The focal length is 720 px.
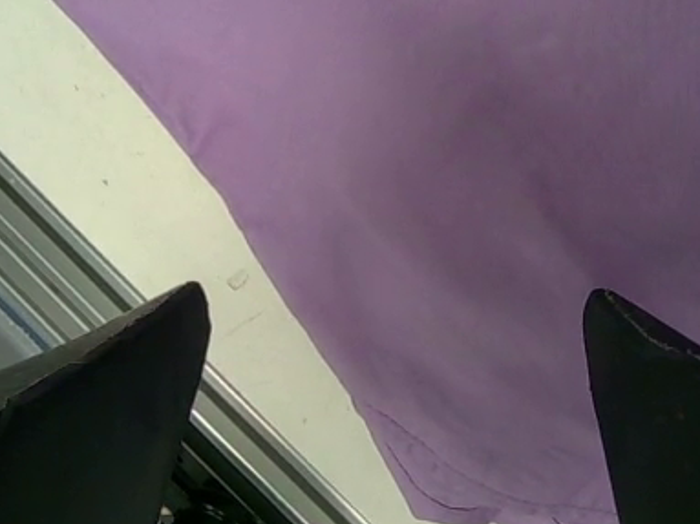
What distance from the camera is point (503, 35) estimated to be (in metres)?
0.150

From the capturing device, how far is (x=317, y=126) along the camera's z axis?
0.189 m

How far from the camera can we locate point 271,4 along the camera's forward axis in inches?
7.34

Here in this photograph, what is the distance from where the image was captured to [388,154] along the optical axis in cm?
18.1

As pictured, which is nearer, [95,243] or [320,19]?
[320,19]

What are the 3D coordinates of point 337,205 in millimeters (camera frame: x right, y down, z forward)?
(-3, -15, 195)

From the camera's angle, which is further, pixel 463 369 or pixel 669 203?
pixel 463 369

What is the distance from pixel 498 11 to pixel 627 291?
69 millimetres

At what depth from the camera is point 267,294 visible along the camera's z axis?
268mm

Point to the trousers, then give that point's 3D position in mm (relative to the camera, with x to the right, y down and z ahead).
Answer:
(607, 70), at (53, -39, 140)

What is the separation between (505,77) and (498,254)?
44 mm

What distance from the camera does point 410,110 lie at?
6.80 inches

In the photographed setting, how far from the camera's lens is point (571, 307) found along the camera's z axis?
16.8cm

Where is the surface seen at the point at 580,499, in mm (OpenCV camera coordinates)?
(62, 64, 190)

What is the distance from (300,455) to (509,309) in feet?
0.532

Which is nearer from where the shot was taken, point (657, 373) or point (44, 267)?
point (657, 373)

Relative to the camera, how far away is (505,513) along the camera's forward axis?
0.206 metres

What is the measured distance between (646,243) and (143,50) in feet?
0.515
